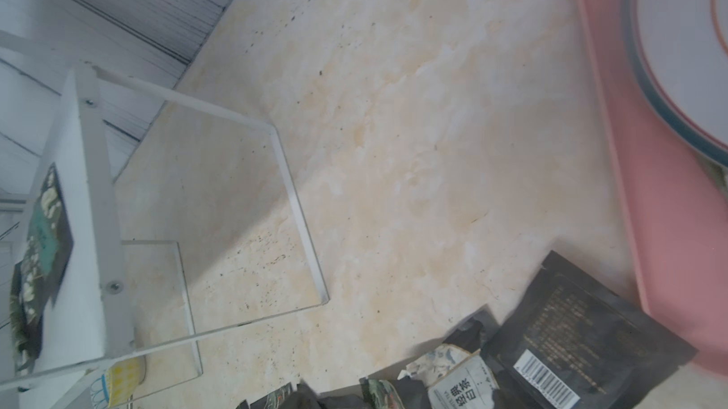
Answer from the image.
- Would lifting the pink tray at (677, 288) straight up in the picture leave it on the left side of the image?
- no
- Seen through the front of a slide of this image, which side holds the pink tray at (677, 288), right or left?
- right
